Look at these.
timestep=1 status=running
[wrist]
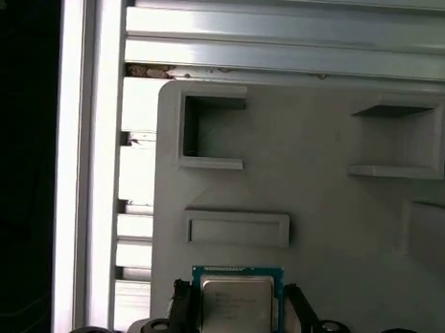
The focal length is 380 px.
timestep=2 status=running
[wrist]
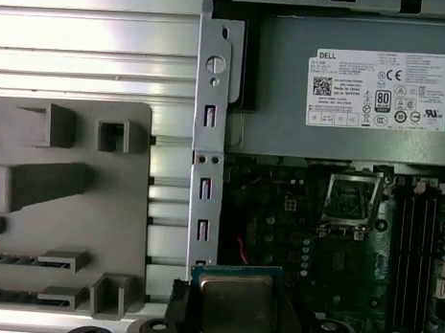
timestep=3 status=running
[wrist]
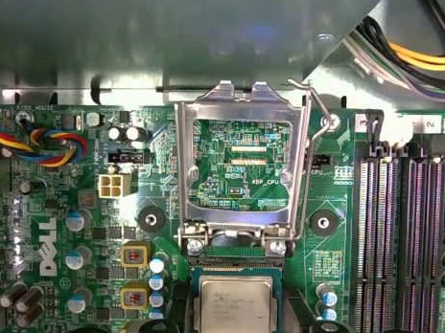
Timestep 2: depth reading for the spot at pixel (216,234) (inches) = 7.8
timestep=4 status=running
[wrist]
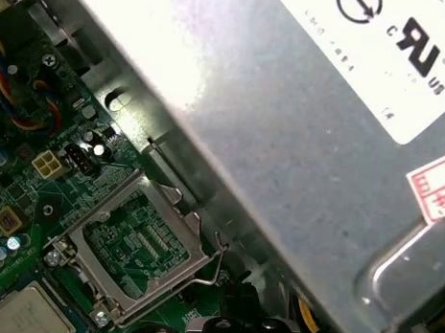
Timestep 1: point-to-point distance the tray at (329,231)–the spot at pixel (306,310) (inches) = 3.5
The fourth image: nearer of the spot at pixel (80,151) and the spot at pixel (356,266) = spot at pixel (356,266)
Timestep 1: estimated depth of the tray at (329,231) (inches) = 8.4
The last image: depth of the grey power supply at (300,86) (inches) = 1.8
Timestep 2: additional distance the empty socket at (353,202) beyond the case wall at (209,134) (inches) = 6.1
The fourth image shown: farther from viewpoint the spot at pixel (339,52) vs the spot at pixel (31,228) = spot at pixel (31,228)
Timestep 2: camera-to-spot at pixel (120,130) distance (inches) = 14.0
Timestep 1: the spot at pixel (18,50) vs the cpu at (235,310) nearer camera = cpu at (235,310)
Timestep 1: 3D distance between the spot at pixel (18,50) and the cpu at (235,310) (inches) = 44.6
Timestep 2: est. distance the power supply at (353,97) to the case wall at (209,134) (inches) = 3.3
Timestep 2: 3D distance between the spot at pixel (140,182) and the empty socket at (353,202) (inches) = 8.0
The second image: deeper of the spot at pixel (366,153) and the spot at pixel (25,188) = spot at pixel (25,188)
